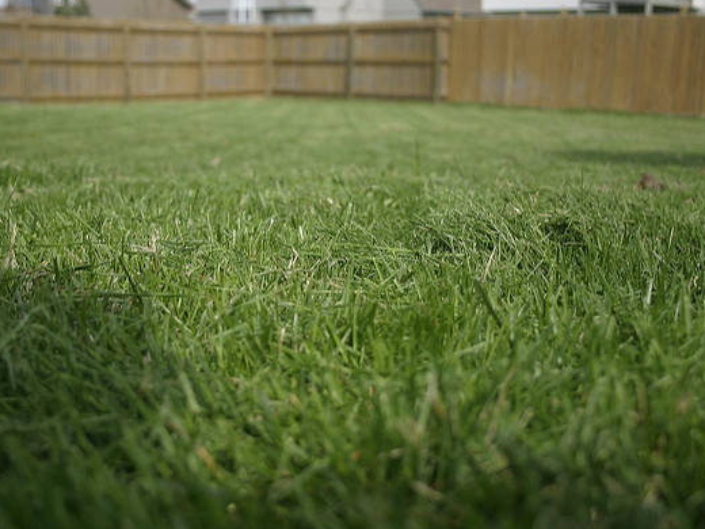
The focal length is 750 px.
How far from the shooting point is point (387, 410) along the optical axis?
116 centimetres

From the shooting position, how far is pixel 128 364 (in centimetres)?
143

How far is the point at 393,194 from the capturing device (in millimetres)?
3386

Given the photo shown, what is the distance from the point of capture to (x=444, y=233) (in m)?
2.41

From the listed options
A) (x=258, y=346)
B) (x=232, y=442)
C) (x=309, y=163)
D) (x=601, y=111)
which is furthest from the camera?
(x=601, y=111)

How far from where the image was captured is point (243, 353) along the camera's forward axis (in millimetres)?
1542

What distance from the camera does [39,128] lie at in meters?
10.9

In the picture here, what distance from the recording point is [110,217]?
272cm

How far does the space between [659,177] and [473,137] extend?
4915 mm

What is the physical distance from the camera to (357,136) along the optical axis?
33.4 ft

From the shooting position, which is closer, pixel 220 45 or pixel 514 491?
pixel 514 491

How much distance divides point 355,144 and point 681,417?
7.94 meters

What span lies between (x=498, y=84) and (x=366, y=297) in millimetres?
18651

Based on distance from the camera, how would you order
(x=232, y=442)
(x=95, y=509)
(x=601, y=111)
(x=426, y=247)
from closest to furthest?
(x=95, y=509) → (x=232, y=442) → (x=426, y=247) → (x=601, y=111)

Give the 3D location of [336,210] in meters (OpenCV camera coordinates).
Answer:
(-0.06, -0.21, 2.93)

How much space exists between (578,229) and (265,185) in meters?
1.98

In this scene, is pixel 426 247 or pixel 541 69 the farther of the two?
pixel 541 69

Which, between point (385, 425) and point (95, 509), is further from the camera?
point (385, 425)

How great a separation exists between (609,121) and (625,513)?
49.7 feet

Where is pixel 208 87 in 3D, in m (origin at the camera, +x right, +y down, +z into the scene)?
(-4.12, -5.05, 21.13)

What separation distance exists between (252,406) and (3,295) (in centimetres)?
89

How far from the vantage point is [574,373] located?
141cm

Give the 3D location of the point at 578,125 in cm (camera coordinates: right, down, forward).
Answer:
(408, -252, 1367)
